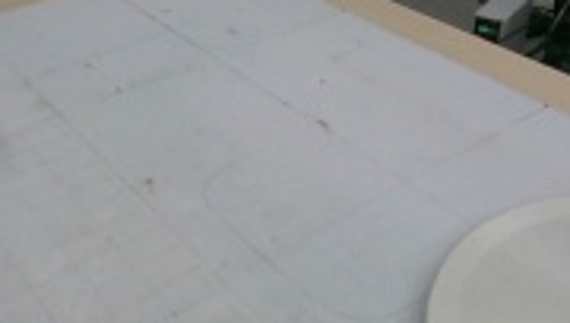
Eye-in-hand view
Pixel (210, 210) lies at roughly 373mm from the camera.
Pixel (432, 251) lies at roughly 344mm from the camera.
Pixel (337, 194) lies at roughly 382mm from the camera.
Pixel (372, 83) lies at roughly 484mm from the camera.
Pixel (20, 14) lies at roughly 598mm from the camera.
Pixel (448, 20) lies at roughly 2072mm from the camera.
